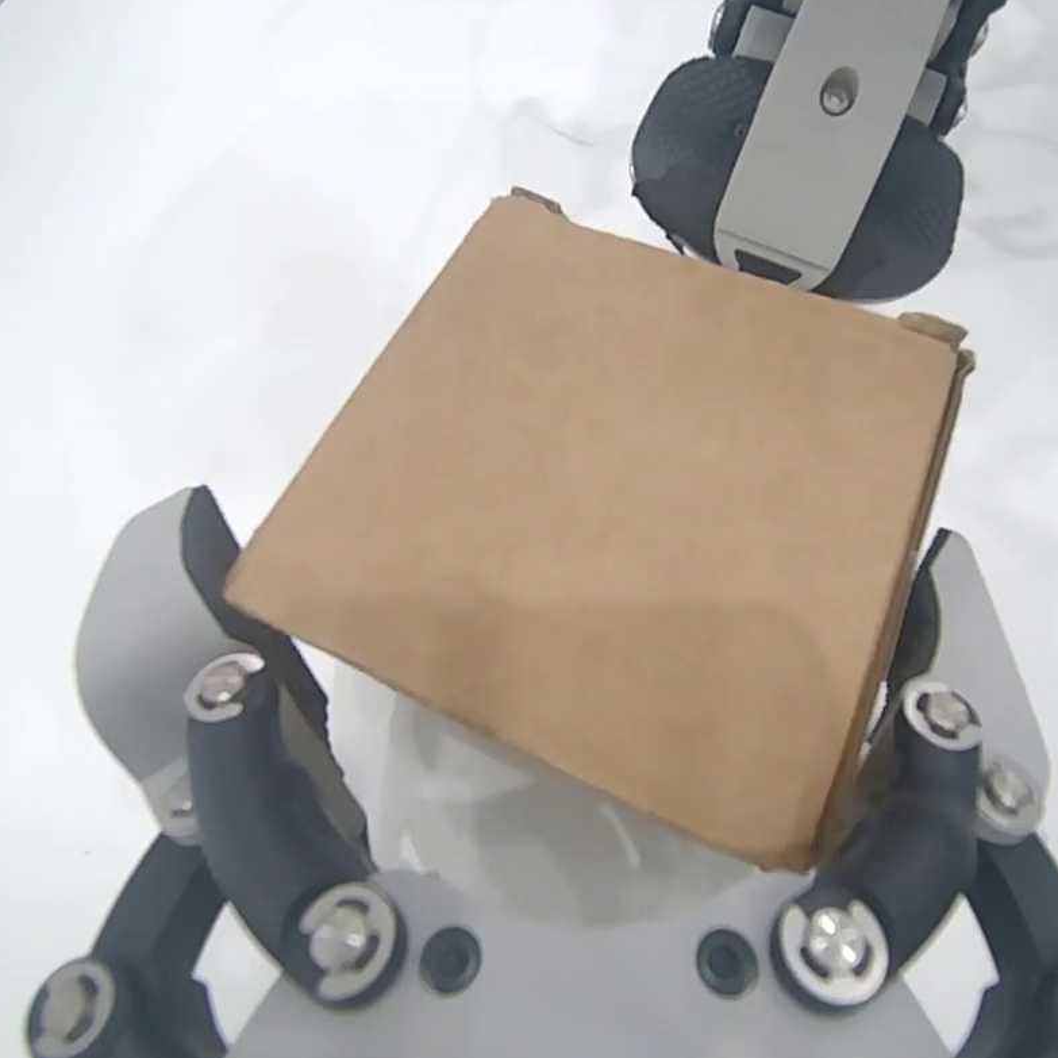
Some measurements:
Would a 3.7 cm slot accommodate the cardboard seen at (615, 511) widthwise? Reply YES or NO.
NO
